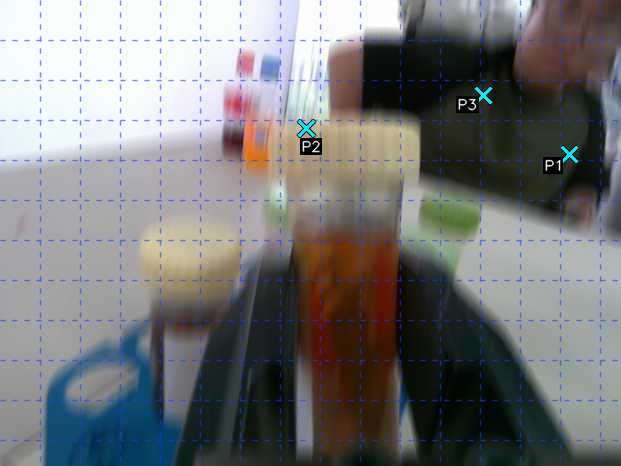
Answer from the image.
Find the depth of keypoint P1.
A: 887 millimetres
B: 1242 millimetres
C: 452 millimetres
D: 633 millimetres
A: 887 millimetres
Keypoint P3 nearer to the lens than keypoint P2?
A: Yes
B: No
B: No
